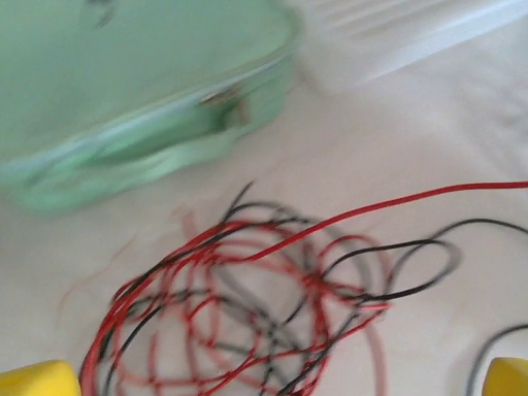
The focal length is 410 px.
Would the green pouch survive a crop that discards everything to the right of the gripper?
Yes
Looking at a transparency of this image from the side where it reads correctly, is the green pouch to the left or right?
Left
